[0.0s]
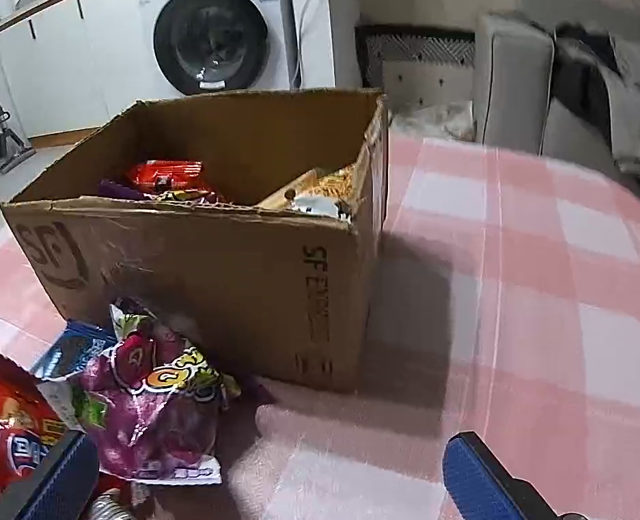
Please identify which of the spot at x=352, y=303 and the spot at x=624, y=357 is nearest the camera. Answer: spot at x=352, y=303
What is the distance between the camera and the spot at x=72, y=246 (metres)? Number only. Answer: 0.218
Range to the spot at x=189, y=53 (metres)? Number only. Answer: 1.721
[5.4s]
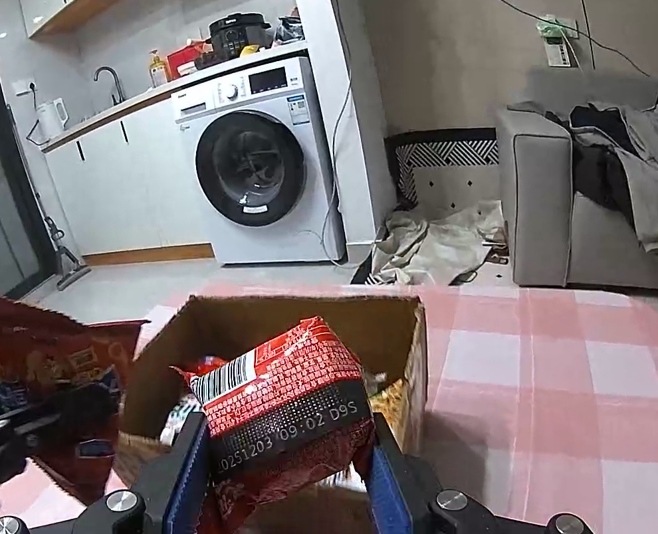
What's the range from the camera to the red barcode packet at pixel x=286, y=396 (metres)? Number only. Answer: 0.104
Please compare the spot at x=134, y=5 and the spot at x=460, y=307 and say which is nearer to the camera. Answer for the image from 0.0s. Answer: spot at x=460, y=307
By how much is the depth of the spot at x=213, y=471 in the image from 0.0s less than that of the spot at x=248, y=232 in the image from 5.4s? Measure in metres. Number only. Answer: 1.863
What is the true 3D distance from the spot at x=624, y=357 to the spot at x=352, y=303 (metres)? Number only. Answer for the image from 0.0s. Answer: 0.226
